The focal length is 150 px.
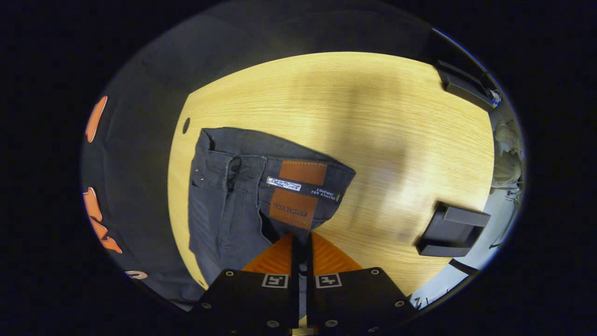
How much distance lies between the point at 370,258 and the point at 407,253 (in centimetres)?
4.0

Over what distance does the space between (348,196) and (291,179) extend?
54 mm

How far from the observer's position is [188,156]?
295 mm

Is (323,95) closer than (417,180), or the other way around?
(417,180)

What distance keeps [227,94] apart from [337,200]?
0.935ft

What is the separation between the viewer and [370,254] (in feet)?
0.376

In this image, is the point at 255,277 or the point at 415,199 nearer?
the point at 255,277

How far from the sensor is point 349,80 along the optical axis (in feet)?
0.424

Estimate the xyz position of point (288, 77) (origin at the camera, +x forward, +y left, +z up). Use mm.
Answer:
(167, 15, 147)

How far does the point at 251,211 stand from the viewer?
0.159 metres

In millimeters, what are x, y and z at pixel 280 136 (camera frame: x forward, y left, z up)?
(165, 21, 45)

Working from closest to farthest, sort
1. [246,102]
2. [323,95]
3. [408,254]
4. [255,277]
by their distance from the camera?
[255,277] → [408,254] → [323,95] → [246,102]

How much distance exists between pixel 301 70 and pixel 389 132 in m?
0.145

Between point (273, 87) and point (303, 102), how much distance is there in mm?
64

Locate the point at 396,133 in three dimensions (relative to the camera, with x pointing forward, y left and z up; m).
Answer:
(0.110, -0.088, 0.039)

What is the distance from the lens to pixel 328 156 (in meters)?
0.137

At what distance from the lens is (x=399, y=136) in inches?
4.28

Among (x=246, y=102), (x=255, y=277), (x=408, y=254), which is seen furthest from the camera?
(x=246, y=102)

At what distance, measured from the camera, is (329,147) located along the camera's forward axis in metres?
0.140

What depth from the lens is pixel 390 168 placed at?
11.3 cm

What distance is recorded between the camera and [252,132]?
0.174m

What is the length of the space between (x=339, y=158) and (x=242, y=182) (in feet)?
0.375

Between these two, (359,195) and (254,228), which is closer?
(359,195)
